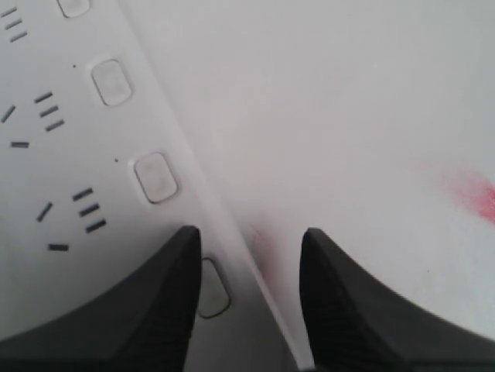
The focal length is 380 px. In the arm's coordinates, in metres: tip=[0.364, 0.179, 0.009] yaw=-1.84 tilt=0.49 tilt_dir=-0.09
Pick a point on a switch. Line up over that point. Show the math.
Switch: pixel (213, 287)
Going straight down, the gripper lands at: (252, 273)
Offset right in the picture ≈ -0.012 m
Offset up in the picture ≈ -0.004 m
Picture right, in the arm's axes = (cos(yaw), sin(yaw)) = (cos(-1.84), sin(-1.84)) = (-0.266, -0.964)
Picture up, in the arm's axes = (-sin(yaw), cos(yaw)) = (0.964, -0.266)
Move = offset right · picture right + offset up · picture up = -0.012 · (-0.266, -0.964) + (-0.004) · (0.964, -0.266) = (-0.001, 0.013) m
Goal = tip + move = (0.364, 0.179) + (-0.001, 0.013) = (0.363, 0.192) m
Length of the move = √((-0.001)² + 0.013²) = 0.013 m
Lined up before moving (within 0.02 m)? 0.013 < 0.02, so yes
